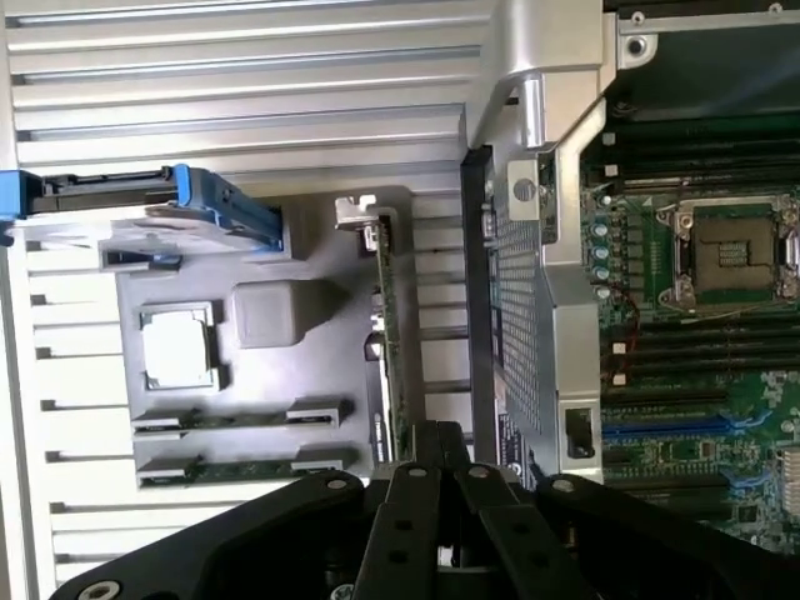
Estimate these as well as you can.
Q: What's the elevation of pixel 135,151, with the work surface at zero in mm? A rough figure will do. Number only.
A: 0
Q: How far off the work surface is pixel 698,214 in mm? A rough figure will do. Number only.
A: 20
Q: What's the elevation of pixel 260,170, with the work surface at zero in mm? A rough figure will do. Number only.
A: 0
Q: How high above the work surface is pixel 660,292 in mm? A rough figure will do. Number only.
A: 20
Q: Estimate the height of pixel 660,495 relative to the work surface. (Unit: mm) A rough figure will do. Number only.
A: 19
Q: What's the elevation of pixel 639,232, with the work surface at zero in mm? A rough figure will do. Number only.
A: 23
